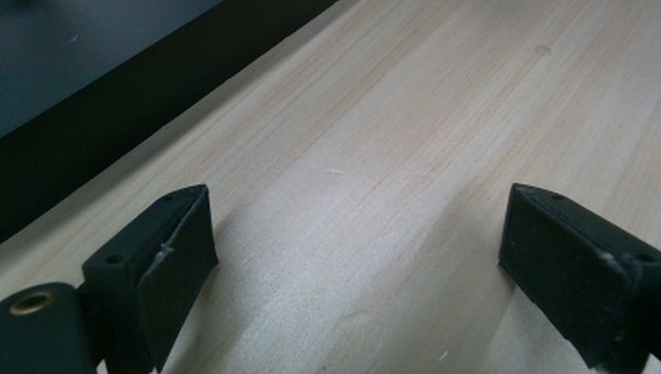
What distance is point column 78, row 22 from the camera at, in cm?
About 14.1 cm
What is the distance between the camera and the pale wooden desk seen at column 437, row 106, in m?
About 0.130 m
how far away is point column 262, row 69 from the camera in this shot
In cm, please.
About 13.5 cm
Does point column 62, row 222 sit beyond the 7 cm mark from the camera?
Yes
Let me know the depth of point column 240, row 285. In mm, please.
About 101 mm
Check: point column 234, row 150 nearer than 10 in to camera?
Yes
